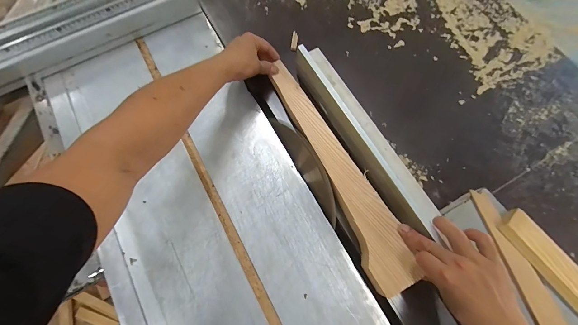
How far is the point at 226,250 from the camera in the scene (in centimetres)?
45.2

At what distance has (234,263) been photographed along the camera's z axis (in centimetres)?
44.5

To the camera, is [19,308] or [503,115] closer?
[19,308]

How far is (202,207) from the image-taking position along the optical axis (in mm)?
476

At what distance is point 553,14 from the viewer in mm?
612

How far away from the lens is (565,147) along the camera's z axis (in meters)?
0.50

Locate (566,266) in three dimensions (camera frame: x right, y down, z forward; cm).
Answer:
(38.1, 14.3, 35.9)

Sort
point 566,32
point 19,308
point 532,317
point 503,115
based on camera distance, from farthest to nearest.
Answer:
point 566,32 > point 503,115 > point 532,317 > point 19,308

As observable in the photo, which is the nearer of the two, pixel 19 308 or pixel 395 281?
pixel 19 308

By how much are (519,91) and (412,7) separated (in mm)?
292

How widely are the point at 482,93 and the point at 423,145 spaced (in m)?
0.18

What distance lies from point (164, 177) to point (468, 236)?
501 millimetres

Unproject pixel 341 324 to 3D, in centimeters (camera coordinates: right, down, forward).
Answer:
(8.3, 25.8, 41.7)

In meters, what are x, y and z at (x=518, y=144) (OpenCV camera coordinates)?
(0.441, -0.034, 0.504)

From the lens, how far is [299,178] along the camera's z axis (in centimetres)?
49.0

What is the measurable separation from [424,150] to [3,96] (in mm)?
873

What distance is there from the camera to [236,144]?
51.1 centimetres

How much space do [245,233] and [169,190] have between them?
16.6cm

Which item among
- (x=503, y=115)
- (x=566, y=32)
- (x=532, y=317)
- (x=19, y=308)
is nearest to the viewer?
(x=19, y=308)

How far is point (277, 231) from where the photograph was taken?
462mm

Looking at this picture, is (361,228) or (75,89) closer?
(361,228)

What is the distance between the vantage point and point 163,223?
1.546 ft

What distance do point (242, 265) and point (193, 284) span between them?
0.08 m
